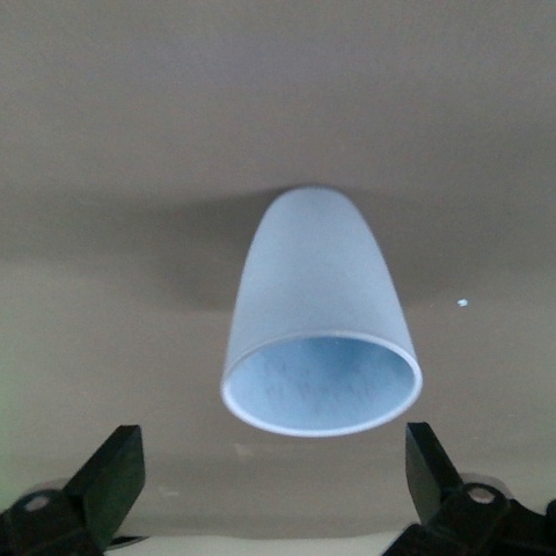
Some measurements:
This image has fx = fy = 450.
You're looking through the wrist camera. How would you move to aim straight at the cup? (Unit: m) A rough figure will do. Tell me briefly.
Roughly 0.01 m right and 0.05 m up.
